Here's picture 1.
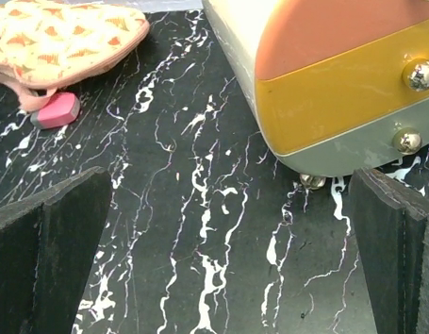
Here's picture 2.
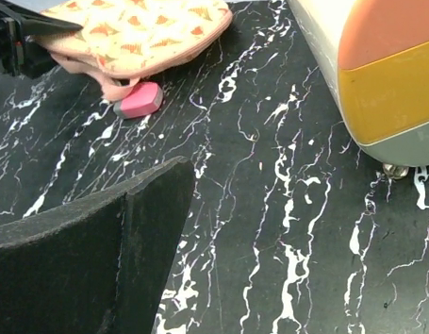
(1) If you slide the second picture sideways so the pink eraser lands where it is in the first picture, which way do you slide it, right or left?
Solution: left
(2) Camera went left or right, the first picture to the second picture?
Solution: left
